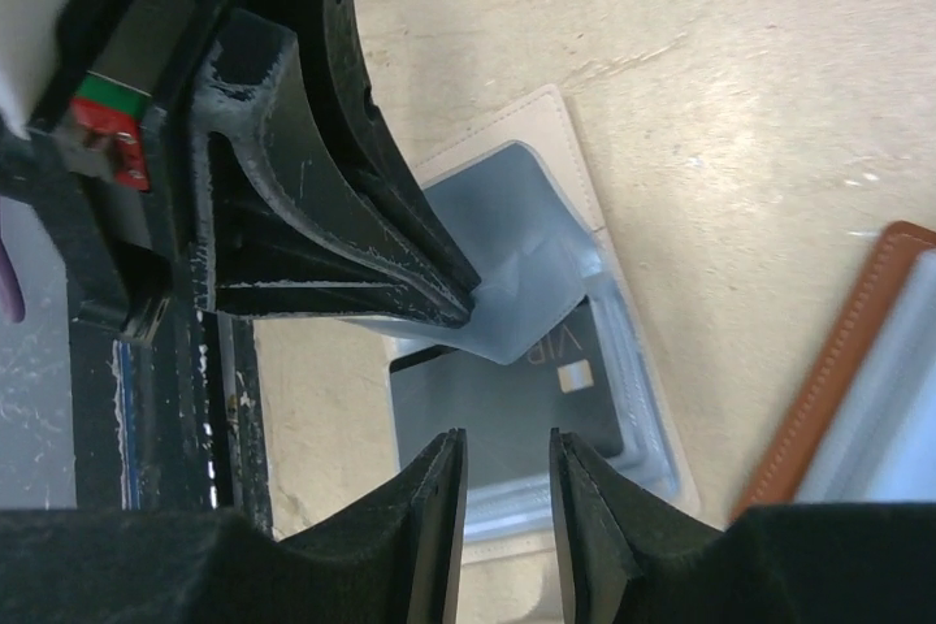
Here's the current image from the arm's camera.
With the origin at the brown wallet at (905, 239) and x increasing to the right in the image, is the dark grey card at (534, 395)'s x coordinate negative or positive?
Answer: negative
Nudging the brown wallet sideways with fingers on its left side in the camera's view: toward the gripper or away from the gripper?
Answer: away from the gripper
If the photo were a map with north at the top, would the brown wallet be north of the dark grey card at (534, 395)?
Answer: yes
